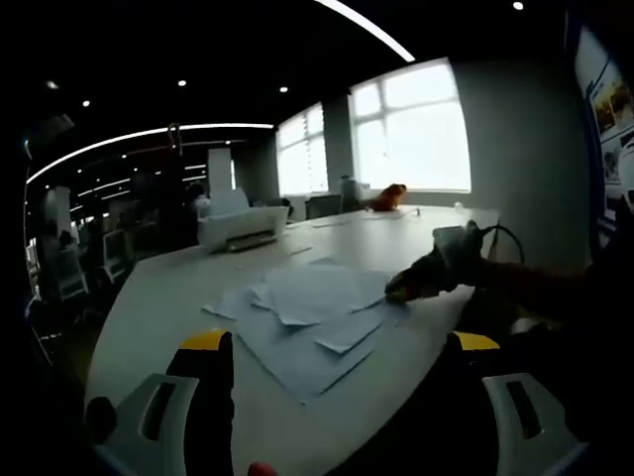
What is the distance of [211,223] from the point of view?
2.457 ft

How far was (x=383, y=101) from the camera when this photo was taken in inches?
95.27

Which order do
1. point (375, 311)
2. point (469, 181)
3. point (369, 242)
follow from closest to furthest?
point (375, 311)
point (369, 242)
point (469, 181)

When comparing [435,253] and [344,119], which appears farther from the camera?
[344,119]

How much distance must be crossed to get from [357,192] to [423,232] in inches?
70.30

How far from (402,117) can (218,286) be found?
276.1 centimetres

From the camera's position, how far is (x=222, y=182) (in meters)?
5.070

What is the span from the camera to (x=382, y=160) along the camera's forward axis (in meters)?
2.698

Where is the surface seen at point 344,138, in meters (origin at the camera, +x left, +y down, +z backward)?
(-0.127, -1.582, -3.056)

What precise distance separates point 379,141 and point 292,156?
7.307 feet

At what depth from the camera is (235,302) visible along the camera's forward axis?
0.381 metres

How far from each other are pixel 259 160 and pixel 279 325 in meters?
5.976

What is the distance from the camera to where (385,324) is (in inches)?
11.71

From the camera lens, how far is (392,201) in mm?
1757

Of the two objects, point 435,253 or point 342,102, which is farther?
point 342,102

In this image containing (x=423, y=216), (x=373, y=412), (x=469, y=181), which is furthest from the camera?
(x=469, y=181)

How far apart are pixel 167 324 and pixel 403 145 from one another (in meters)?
2.804

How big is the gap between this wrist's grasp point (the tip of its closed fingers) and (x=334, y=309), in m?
0.238

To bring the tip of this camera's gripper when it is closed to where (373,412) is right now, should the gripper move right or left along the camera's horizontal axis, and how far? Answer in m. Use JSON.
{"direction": "right", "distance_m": 0.040}

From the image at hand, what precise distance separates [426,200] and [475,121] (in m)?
1.160

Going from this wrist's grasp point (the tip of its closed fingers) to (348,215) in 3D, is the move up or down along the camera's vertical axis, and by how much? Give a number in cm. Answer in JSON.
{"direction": "up", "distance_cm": 22.3}

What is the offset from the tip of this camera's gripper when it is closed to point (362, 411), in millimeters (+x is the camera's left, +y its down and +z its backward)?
(-28, 121, -29)

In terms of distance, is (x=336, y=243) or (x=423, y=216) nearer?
(x=336, y=243)

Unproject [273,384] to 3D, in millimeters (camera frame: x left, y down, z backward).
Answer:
(72, 169, -191)

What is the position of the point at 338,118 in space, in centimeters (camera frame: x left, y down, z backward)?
(-3.3, -197.0, -304.8)

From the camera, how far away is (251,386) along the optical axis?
7.22 inches

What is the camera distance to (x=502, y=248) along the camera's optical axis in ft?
5.688
